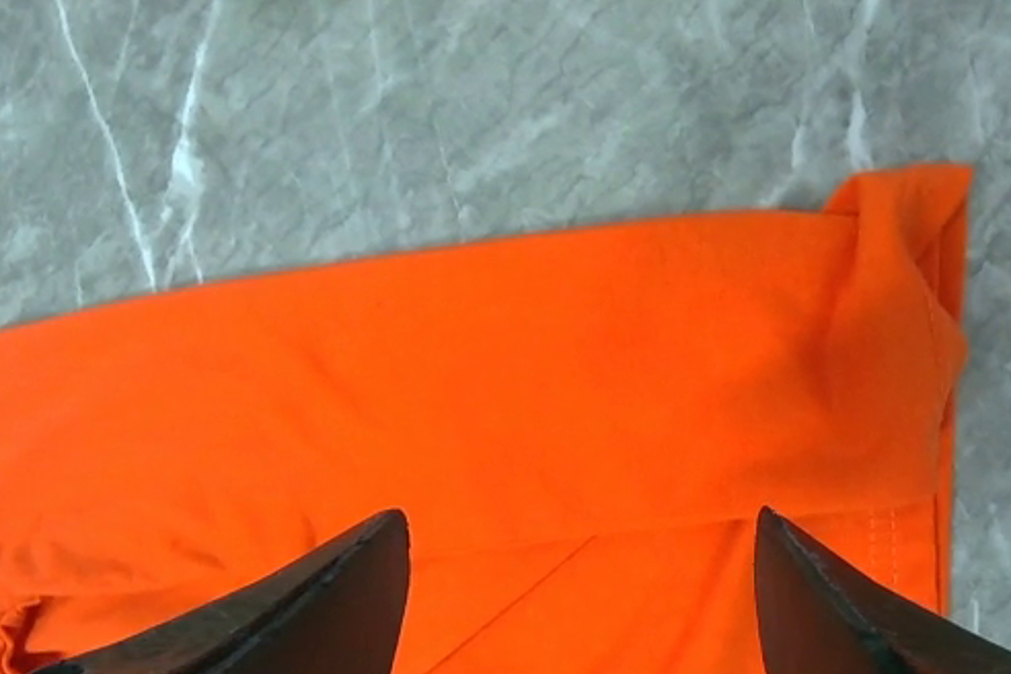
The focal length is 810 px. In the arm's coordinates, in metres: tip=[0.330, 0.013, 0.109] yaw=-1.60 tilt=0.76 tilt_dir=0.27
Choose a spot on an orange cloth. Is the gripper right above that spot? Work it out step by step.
Orange cloth: pixel (582, 405)
Spot straight below the gripper: (674, 447)
Error right in the picture ≈ -0.027 m
Error up in the picture ≈ 0.011 m
Picture right, in the arm's axes = (cos(yaw), sin(yaw)) = (cos(-1.60), sin(-1.60)) = (-0.029, -1.000)
Picture up, in the arm's axes = (-sin(yaw), cos(yaw)) = (1.000, -0.029)
Move = error right * picture right + error up * picture up = -0.027 * (-0.029, -1.000) + 0.011 * (1.000, -0.029) = (0.012, 0.027) m
Target = tip + move = (0.330, 0.013) + (0.012, 0.027) = (0.342, 0.040) m
Length of the move = sqrt(0.012^2 + 0.027^2) = 0.030 m
Lined up (within 0.02 m)? 0.030 >= 0.02, so no
